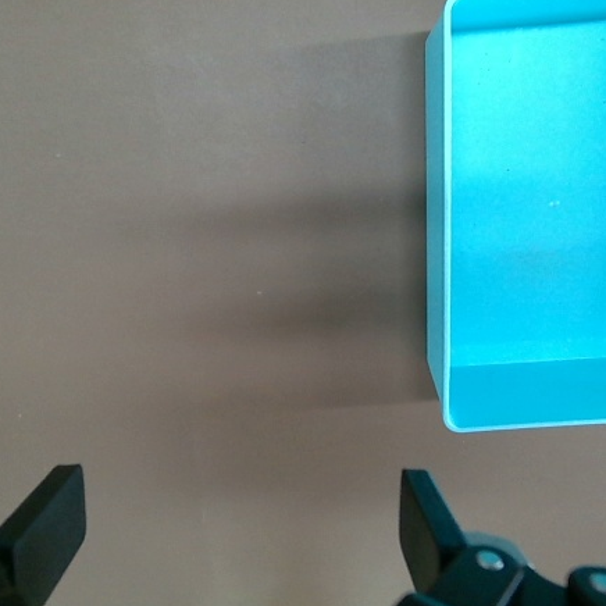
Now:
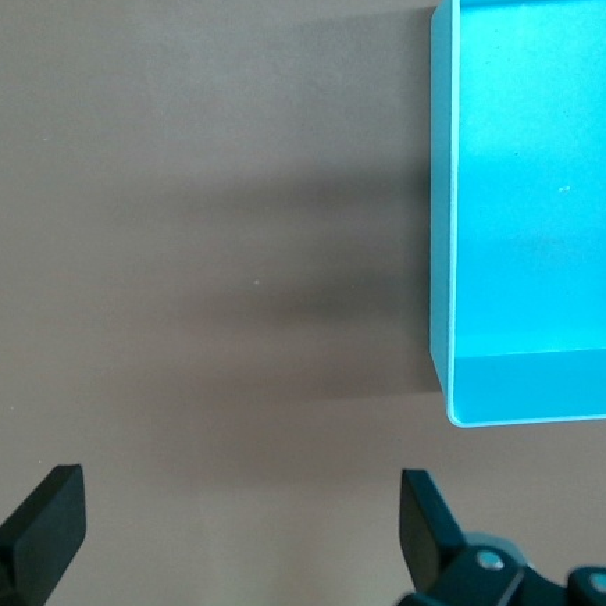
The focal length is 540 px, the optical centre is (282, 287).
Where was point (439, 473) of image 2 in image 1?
[438, 477]
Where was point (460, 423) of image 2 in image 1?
[457, 428]
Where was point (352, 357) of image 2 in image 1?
[351, 366]
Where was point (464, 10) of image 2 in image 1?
[456, 35]
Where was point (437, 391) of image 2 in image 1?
[434, 399]
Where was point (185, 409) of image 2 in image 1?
[189, 417]
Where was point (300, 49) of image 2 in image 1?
[302, 71]
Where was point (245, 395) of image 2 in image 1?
[247, 403]
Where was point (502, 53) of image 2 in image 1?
[493, 75]
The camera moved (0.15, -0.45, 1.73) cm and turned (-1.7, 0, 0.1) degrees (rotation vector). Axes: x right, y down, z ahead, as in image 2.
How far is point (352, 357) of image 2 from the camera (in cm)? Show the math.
In image 1: (351, 366)
Lens distortion: small
With the camera's turn undone = (351, 366) rotated by (1.7, 0, -0.1) degrees = (351, 350)
Shift in y = 350 - 357 = -7 px, too small to triangulate
Depth ≈ 50.7 cm
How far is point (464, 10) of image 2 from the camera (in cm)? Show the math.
In image 1: (456, 35)
Lens distortion: small
With the camera's turn undone = (456, 35) rotated by (1.7, 0, -0.1) degrees = (458, 15)
Shift in x = 458 - 464 = -6 px, too small to triangulate
Depth ≈ 41.6 cm
